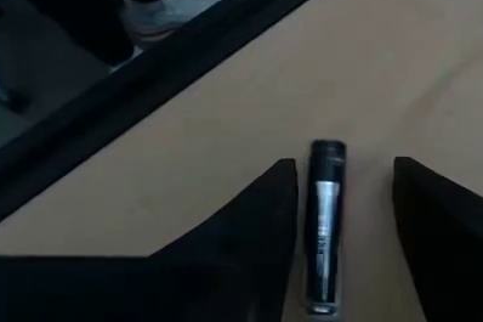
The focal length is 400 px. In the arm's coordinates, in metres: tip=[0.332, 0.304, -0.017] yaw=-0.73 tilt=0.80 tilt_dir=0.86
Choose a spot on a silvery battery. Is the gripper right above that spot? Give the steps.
Silvery battery: at (324, 219)
Spot straight below the gripper: (340, 172)
Gap right in the image ≈ -0.004 m
Gap up in the image ≈ -0.015 m
Image right, in the arm's axes = (cos(yaw), sin(yaw)) = (cos(-0.73), sin(-0.73)) = (0.745, -0.667)
Image up, in the arm's axes = (-sin(yaw), cos(yaw)) = (0.667, 0.745)
Move = gap right · image right + gap up · image up = -0.004 · (0.745, -0.667) + (-0.015) · (0.667, 0.745) = (-0.013, -0.009) m
Goal = tip + move = (0.332, 0.304) + (-0.013, -0.009) = (0.319, 0.295) m
Distance to move = √((-0.013)² + (-0.009)²) = 0.016 m
Lined up (within 0.02 m)? 0.016 < 0.02, so yes
